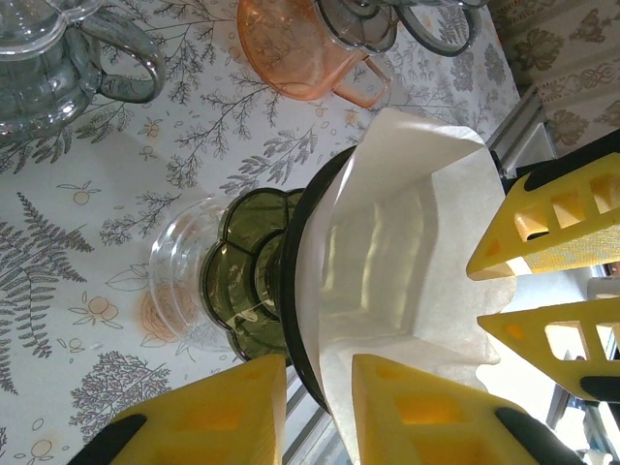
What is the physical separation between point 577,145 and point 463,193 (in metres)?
0.644

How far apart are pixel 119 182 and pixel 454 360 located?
0.725 ft

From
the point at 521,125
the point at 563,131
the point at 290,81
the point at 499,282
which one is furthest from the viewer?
the point at 563,131

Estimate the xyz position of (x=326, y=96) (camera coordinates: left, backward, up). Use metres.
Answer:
(-0.013, -0.354, 0.128)

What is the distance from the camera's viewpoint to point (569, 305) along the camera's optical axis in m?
0.106

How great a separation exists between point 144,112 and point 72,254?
0.340 ft

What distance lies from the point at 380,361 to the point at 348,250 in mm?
88

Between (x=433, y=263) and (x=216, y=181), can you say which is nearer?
(x=433, y=263)

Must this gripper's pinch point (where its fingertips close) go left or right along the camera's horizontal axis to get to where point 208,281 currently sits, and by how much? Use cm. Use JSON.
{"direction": "left", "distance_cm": 5.0}

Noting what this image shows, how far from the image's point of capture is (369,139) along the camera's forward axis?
0.385 feet

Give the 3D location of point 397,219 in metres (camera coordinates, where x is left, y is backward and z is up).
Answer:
(-0.037, -0.165, 0.006)

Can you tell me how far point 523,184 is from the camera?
0.124m

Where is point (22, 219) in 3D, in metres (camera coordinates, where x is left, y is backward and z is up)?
(0.165, -0.211, 0.008)

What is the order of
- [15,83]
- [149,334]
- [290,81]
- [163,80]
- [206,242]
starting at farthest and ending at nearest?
[290,81], [206,242], [149,334], [163,80], [15,83]

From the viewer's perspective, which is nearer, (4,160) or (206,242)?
(4,160)

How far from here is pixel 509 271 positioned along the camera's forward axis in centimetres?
13.3

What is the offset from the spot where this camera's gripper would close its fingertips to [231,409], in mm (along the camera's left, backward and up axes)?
(17, 26, 3)

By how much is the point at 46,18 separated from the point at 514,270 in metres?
0.196

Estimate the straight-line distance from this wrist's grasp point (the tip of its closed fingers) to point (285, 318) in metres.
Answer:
0.022

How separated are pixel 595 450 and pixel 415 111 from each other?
2.241 ft

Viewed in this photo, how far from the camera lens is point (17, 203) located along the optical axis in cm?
21.1

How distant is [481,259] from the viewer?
13.1 centimetres

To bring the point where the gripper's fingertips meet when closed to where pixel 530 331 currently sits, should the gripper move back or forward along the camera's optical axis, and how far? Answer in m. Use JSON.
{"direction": "forward", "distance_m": 0.020}

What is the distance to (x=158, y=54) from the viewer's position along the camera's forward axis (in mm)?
189

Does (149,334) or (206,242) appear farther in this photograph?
(206,242)

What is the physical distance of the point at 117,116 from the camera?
0.244 m

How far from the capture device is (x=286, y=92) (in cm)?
31.9
